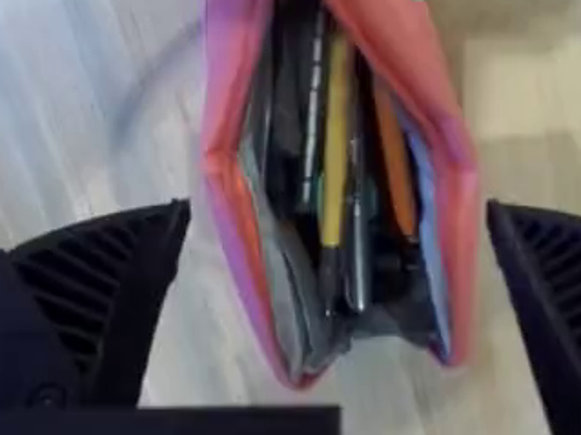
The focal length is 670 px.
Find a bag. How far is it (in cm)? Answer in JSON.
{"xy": [337, 148], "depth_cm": 28.6}
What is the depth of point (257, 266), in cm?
25.2
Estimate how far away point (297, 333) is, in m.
0.264
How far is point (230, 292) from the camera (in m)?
0.353
